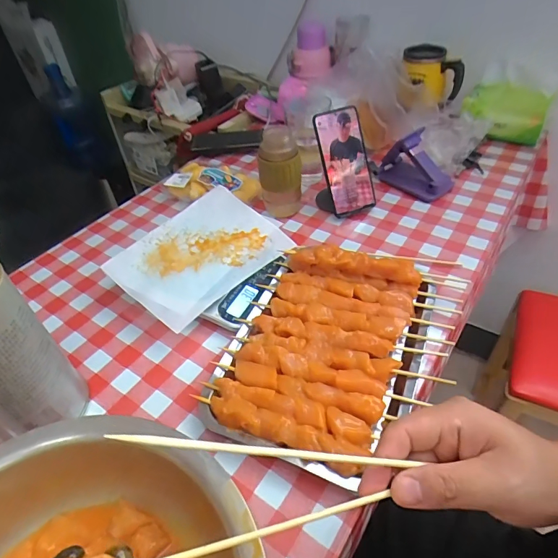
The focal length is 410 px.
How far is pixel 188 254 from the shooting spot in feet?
1.913

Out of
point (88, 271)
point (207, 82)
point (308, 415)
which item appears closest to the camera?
point (308, 415)

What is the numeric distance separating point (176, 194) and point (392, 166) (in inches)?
15.21

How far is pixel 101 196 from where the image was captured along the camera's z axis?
1.524 metres

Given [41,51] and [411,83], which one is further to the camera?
[41,51]

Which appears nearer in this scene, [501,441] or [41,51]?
[501,441]

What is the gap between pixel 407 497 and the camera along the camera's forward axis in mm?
253

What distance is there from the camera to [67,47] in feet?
5.421

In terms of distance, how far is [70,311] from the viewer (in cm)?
57.1

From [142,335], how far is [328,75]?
52.8 centimetres

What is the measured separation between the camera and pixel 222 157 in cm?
84.5

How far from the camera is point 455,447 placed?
0.871 feet

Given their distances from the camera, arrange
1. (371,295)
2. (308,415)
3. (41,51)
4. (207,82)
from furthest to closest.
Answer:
(41,51), (207,82), (371,295), (308,415)

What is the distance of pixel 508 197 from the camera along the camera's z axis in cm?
61.4

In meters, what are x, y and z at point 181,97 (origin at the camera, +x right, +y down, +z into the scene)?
(-0.257, -0.476, 1.067)

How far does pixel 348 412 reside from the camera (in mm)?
400

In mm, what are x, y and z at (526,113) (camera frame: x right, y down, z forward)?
(396, -264, 650)

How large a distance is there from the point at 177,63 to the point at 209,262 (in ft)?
2.486

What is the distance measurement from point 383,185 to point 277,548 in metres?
0.541

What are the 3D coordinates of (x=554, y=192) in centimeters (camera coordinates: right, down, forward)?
(52.1, -16.4, 77.0)

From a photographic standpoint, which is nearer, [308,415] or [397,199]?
[308,415]

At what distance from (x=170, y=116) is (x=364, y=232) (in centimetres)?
67.5

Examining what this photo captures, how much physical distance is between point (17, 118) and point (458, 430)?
181.2cm
